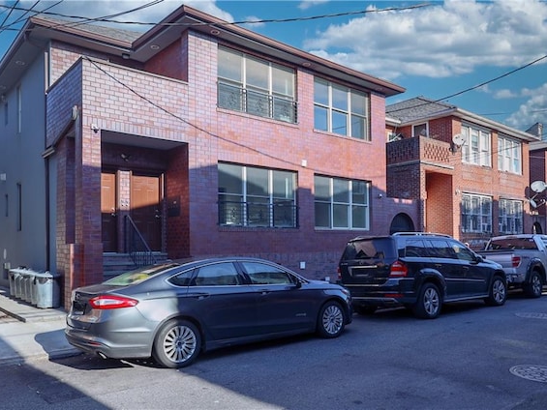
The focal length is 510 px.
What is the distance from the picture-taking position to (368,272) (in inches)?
409

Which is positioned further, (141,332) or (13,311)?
(13,311)

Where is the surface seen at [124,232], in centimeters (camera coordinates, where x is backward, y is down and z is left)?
(-1323, 72, 388)

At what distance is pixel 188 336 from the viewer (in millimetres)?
6912

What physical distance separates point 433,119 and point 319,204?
953 cm

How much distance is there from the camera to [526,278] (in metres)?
13.8

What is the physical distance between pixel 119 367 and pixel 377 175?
43.5ft

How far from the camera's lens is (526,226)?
91.5 feet

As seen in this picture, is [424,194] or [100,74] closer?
[100,74]

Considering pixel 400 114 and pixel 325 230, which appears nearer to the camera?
pixel 325 230

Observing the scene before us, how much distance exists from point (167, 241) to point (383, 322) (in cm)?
627

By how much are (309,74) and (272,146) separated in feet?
9.57

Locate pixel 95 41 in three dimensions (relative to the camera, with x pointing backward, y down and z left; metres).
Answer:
(-13.76, -4.45, 4.83)

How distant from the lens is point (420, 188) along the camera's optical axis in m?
20.4

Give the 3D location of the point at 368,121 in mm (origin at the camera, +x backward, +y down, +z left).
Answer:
(-18335, -2986, -3380)

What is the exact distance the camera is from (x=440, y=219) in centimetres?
2255

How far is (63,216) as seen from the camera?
1208 centimetres

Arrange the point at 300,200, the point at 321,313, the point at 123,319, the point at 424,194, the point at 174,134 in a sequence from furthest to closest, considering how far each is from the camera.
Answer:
the point at 424,194
the point at 300,200
the point at 174,134
the point at 321,313
the point at 123,319

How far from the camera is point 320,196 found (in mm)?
16478

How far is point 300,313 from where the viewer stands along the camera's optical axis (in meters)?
8.18

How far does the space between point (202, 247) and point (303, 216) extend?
12.6ft

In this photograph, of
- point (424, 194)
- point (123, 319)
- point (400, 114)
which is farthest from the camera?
point (400, 114)

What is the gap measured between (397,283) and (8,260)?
13.4 metres
